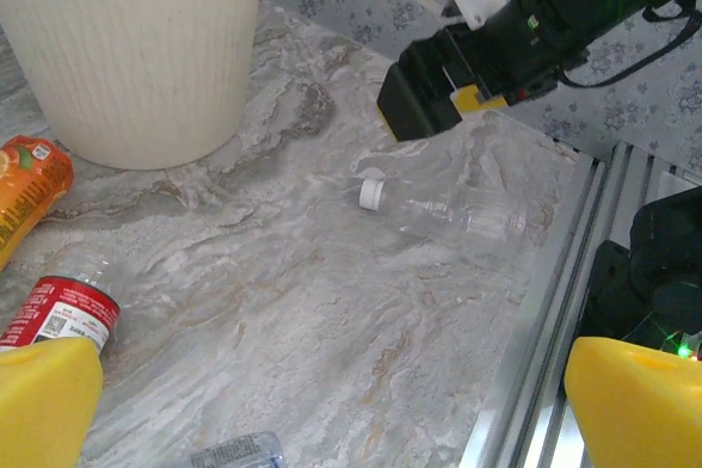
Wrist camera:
Operator: Is the gripper horizontally offset to the right of the orange bottle? True or false?
Robot: true
Operator: If I nudge the gripper to the left, will it move away from the red label? True or false?
Robot: false
Operator: Is it true that advancing the gripper 41 centimetres would make its fingertips undershoot the orange bottle? True or false?
Robot: false
Operator: Would the fingertips end up beyond the red label if the gripper moved forward exactly 8 centimetres? True or false?
Robot: false
Operator: As the frame is displayed, does the red label sit down or up from the orange bottle?
Robot: down
